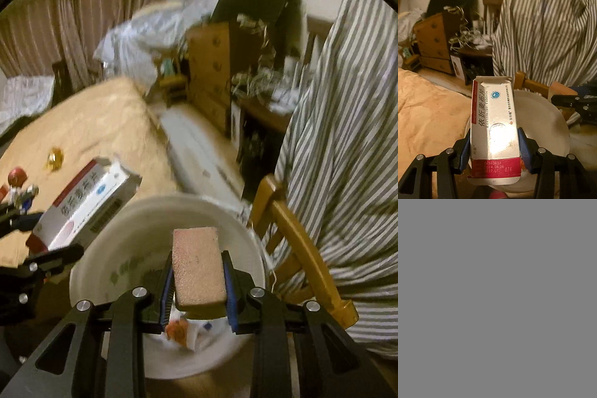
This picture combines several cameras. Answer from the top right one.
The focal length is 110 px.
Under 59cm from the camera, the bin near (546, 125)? yep
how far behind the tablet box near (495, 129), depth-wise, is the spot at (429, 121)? Just about 12.7cm.
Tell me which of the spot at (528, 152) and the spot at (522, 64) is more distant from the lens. The spot at (522, 64) is further away.
